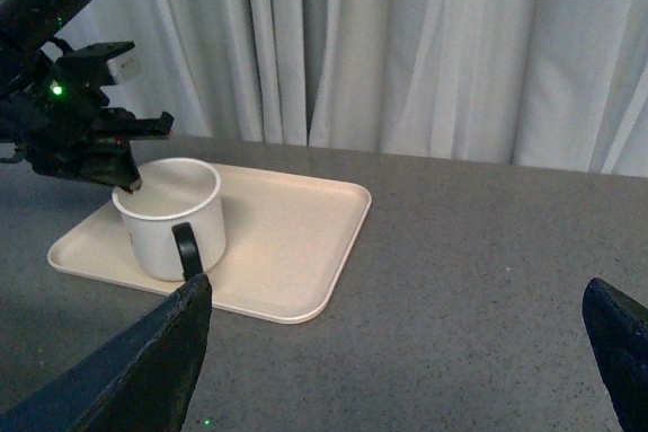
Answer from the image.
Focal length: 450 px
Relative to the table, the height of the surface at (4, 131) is 16.9 cm.
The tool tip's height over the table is 23.7 cm.
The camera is 30.9 cm above the table.
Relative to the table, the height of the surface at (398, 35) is 17.7 cm.
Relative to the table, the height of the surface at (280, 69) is 12.2 cm.
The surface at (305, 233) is 0.0 cm above the table.
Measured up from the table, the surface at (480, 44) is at 17.0 cm.
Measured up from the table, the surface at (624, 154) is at 4.2 cm.
